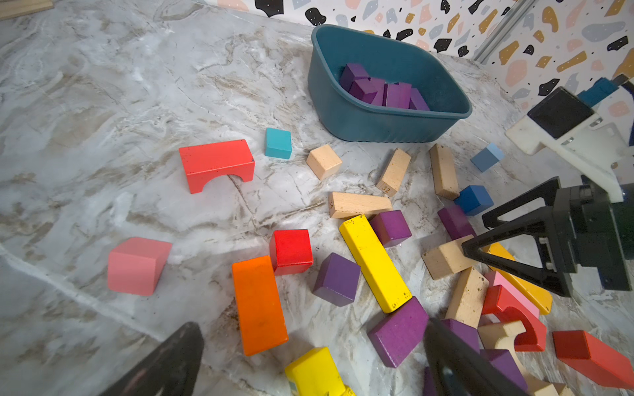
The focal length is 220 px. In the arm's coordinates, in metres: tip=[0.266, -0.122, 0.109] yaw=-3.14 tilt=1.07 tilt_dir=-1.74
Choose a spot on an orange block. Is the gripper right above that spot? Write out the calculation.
Orange block: pixel (263, 325)
Spot straight below the gripper: (283, 340)
Offset right in the picture ≈ -0.015 m
Offset up in the picture ≈ 0.008 m
Picture right, in the arm's axes = (cos(yaw), sin(yaw)) = (cos(-3.14), sin(-3.14)) = (-1.000, -0.002)
Picture up, in the arm's axes = (-sin(yaw), cos(yaw)) = (0.002, -1.000)
Move = offset right × picture right + offset up × picture up = -0.015 × (-1.000, -0.002) + 0.008 × (0.002, -1.000) = (0.015, -0.008) m
Target = tip + move = (0.266, -0.122) + (0.015, -0.008) = (0.281, -0.130) m
Distance to move = √(0.015² + (-0.008)²) = 0.017 m
Lined up (within 0.02 m)? 0.017 < 0.02, so yes
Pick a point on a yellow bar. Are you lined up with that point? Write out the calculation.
Yellow bar: pixel (381, 275)
Spot straight below the gripper: (283, 340)
Offset right in the picture ≈ 0.092 m
Offset up in the picture ≈ 0.053 m
Picture right, in the arm's axes = (cos(yaw), sin(yaw)) = (cos(-3.14), sin(-3.14)) = (-1.000, -0.002)
Picture up, in the arm's axes = (-sin(yaw), cos(yaw)) = (0.002, -1.000)
Move = offset right × picture right + offset up × picture up = 0.092 × (-1.000, -0.002) + 0.053 × (0.002, -1.000) = (-0.092, -0.053) m
Target = tip + move = (0.266, -0.122) + (-0.092, -0.053) = (0.174, -0.175) m
Distance to move = √((-0.092)² + (-0.053)²) = 0.106 m
Lined up (within 0.02 m)? 0.106 ≥ 0.02, so no
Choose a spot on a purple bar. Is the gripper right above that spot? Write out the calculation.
Purple bar: pixel (397, 334)
Spot straight below the gripper: (283, 340)
Offset right in the picture ≈ 0.100 m
Offset up in the picture ≈ 0.007 m
Picture right, in the arm's axes = (cos(yaw), sin(yaw)) = (cos(-3.14), sin(-3.14)) = (-1.000, -0.002)
Picture up, in the arm's axes = (-sin(yaw), cos(yaw)) = (0.002, -1.000)
Move = offset right × picture right + offset up × picture up = 0.100 × (-1.000, -0.002) + 0.007 × (0.002, -1.000) = (-0.100, -0.007) m
Target = tip + move = (0.266, -0.122) + (-0.100, -0.007) = (0.166, -0.129) m
Distance to move = √((-0.100)² + (-0.007)²) = 0.100 m
Lined up (within 0.02 m)? 0.100 ≥ 0.02, so no
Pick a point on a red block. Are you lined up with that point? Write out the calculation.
Red block: pixel (214, 160)
Spot straight below the gripper: (283, 340)
Offset right in the picture ≈ -0.072 m
Offset up in the picture ≈ 0.126 m
Picture right, in the arm's axes = (cos(yaw), sin(yaw)) = (cos(-3.14), sin(-3.14)) = (-1.000, -0.002)
Picture up, in the arm's axes = (-sin(yaw), cos(yaw)) = (0.002, -1.000)
Move = offset right × picture right + offset up × picture up = -0.072 × (-1.000, -0.002) + 0.126 × (0.002, -1.000) = (0.072, -0.126) m
Target = tip + move = (0.266, -0.122) + (0.072, -0.126) = (0.338, -0.248) m
Distance to move = √(0.072² + (-0.126)²) = 0.145 m
Lined up (within 0.02 m)? 0.145 ≥ 0.02, so no
